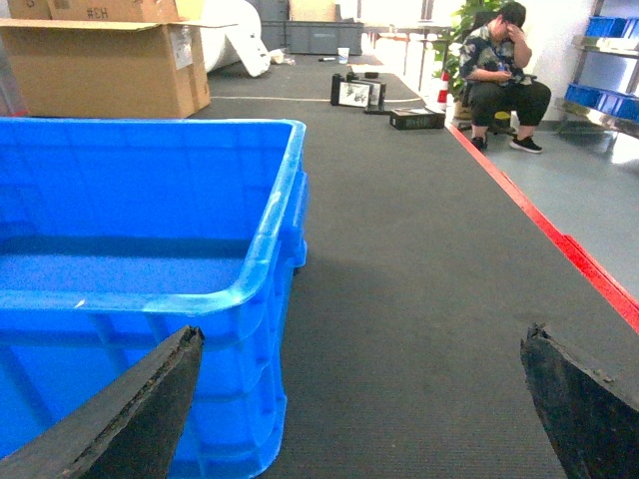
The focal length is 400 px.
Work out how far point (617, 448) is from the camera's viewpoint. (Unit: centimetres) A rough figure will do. 8
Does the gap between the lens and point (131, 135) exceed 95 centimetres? Nope
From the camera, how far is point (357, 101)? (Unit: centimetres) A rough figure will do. 136
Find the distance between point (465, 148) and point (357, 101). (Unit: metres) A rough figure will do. 0.51
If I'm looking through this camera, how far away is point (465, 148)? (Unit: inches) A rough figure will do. 39
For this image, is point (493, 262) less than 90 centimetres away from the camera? Yep
